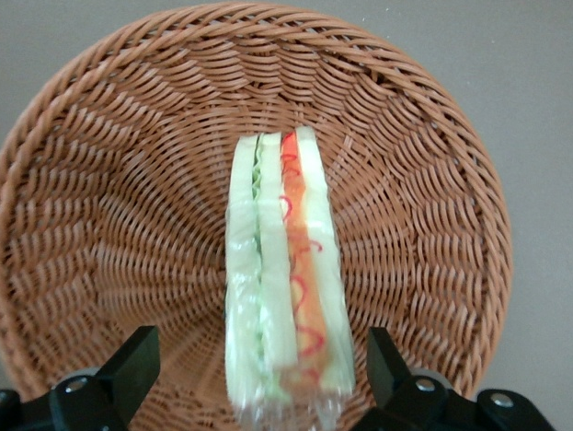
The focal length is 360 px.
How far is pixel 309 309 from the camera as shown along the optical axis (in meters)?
0.140

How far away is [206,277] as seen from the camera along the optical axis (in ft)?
0.780

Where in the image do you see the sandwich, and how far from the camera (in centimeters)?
[285, 260], 15.3 centimeters

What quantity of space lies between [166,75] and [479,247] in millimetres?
201

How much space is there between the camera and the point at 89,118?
0.651 ft

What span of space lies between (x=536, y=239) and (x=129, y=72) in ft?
0.918

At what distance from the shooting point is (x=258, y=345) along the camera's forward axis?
5.14 inches

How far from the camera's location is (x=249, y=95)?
224 millimetres

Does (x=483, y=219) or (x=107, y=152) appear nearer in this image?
(x=483, y=219)

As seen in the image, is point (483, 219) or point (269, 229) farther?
point (483, 219)

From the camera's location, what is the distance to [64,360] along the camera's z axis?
8.66 inches

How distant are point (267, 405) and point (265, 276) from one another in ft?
0.156

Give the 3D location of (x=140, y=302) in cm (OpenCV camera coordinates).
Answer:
(-9.8, 5.8, 23.8)

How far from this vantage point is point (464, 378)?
204 mm

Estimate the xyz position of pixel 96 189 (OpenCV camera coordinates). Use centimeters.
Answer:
(-12.2, -1.7, 23.0)

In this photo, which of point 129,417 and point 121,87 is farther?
point 121,87

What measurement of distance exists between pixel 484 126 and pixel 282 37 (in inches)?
5.82

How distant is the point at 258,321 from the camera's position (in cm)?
13.5
